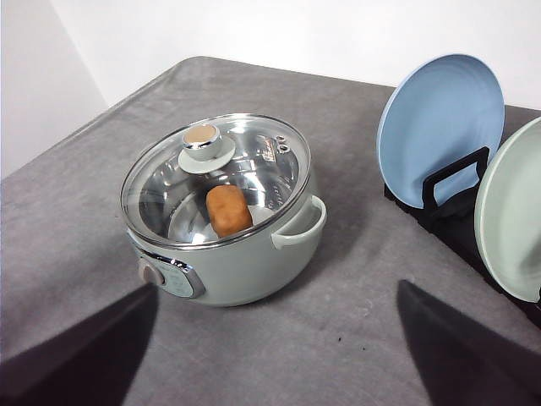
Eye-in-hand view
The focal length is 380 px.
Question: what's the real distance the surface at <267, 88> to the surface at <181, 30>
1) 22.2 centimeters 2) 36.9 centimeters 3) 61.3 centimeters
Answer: 2

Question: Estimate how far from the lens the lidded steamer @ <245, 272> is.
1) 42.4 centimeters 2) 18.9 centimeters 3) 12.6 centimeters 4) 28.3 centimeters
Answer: 1

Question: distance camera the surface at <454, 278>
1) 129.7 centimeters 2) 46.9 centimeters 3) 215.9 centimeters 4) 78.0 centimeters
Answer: 2

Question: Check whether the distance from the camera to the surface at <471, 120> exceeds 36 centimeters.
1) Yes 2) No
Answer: 1

